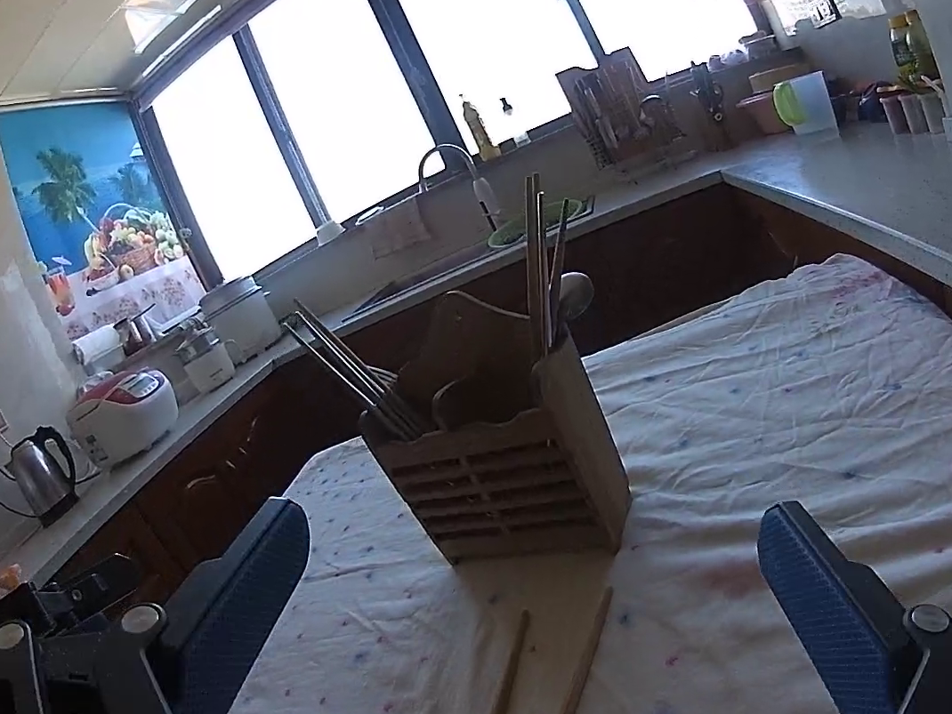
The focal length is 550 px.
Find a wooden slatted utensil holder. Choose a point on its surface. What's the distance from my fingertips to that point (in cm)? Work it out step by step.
Where the fingertips would meet: at (534, 496), depth ≈ 12.9 cm
Wooden slatted utensil holder: at (525, 471), depth ≈ 33.6 cm
Ahead = object depth − fingertip depth = 33.6 − 12.9 = 20.7 cm
Right of the fingertips ≈ -0.4 cm
Down from the fingertips ≈ 4.2 cm
Total distance = √(ahead² + right² + down²) = √(20.7² + (-0.4)² + 4.2²) = 21.1 cm
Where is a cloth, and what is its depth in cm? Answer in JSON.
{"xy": [826, 387], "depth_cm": 38.8}
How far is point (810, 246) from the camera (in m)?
0.787
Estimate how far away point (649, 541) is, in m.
0.336
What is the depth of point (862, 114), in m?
1.147
